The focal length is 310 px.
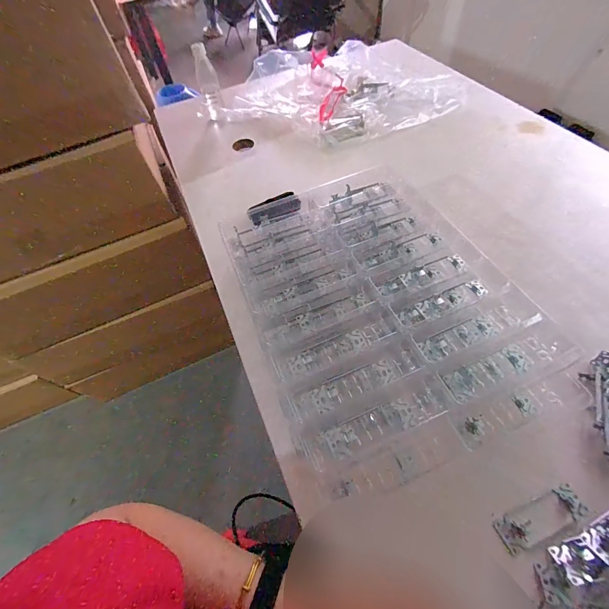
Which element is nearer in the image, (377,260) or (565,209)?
(377,260)

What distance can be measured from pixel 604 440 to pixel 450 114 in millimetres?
786

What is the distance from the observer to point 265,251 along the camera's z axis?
0.50 metres

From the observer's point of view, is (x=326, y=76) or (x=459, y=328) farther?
(x=326, y=76)

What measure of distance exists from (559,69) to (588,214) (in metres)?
1.25

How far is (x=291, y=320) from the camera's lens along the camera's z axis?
428 millimetres

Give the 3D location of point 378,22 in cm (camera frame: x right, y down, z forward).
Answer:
(50.9, -192.8, 209.5)

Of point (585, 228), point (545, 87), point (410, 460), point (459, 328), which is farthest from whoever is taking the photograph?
point (545, 87)

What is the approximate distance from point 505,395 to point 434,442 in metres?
0.11

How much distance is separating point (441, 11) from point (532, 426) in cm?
229.1

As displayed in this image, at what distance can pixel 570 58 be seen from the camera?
127.1 cm

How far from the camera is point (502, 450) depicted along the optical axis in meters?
0.36

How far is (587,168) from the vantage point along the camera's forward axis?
65.7cm

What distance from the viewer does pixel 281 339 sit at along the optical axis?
420 millimetres

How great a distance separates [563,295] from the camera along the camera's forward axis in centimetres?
49.3

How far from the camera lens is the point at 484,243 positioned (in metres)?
0.57

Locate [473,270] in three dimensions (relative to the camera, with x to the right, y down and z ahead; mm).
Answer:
(247, -49, 450)

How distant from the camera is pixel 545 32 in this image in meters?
1.34

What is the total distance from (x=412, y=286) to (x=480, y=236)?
0.799 feet

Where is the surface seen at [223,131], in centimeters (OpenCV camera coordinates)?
(-23.2, -49.7, 88.1)

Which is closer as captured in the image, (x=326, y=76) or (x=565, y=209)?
(x=565, y=209)

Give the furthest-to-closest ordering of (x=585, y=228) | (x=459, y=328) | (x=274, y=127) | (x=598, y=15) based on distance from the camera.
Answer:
1. (x=598, y=15)
2. (x=274, y=127)
3. (x=585, y=228)
4. (x=459, y=328)

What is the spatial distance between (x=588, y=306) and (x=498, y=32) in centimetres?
175.5
